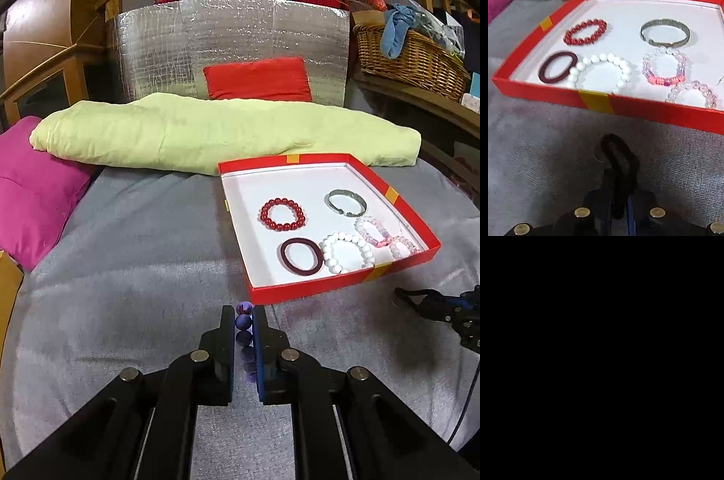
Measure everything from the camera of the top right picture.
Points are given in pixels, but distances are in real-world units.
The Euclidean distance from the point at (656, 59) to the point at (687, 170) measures 12.1 centimetres.
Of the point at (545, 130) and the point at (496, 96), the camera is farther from the point at (496, 96).
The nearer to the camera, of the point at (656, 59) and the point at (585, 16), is the point at (656, 59).
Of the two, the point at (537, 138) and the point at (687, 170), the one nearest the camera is the point at (687, 170).
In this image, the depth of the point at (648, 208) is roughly 8.0 centimetres.
